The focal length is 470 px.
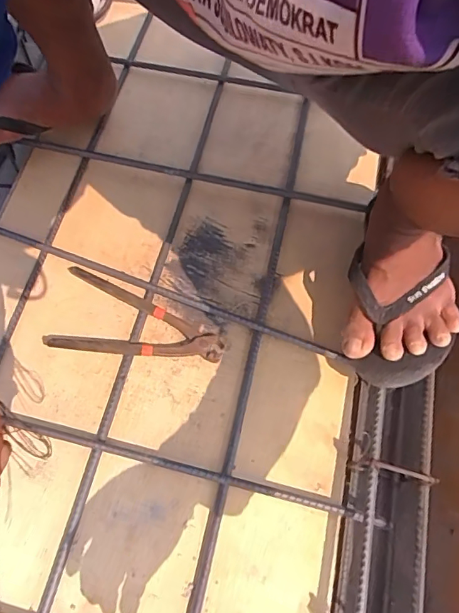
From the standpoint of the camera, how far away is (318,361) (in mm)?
596

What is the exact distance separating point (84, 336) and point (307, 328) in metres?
0.284

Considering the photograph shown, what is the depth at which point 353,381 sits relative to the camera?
1.947 feet

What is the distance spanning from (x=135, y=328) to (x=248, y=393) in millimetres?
163

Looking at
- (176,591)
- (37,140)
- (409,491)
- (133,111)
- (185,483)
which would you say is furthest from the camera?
(133,111)

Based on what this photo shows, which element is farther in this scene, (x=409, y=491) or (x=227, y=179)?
(x=227, y=179)

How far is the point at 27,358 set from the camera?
0.552 m

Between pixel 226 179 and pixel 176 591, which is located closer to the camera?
pixel 176 591

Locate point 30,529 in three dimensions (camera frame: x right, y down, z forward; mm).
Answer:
(-218, 245, 475)

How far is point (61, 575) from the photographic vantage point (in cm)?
44.9

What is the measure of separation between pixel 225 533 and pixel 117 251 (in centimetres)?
38.3

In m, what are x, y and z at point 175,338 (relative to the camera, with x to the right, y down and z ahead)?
(-0.071, 0.042, 0.596)

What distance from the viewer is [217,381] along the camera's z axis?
0.575m

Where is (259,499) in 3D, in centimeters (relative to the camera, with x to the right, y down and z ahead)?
(3.1, 21.5, 51.8)

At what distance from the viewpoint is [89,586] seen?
455mm

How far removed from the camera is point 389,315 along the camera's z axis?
55.0 cm

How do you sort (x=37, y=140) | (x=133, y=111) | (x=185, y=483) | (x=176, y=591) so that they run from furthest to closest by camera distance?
1. (x=133, y=111)
2. (x=37, y=140)
3. (x=185, y=483)
4. (x=176, y=591)

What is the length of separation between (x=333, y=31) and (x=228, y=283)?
0.438 metres

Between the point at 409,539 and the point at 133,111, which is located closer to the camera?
the point at 409,539

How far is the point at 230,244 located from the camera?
2.182 feet

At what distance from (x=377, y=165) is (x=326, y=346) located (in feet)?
1.002

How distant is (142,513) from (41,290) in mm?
310

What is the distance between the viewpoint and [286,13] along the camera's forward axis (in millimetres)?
217
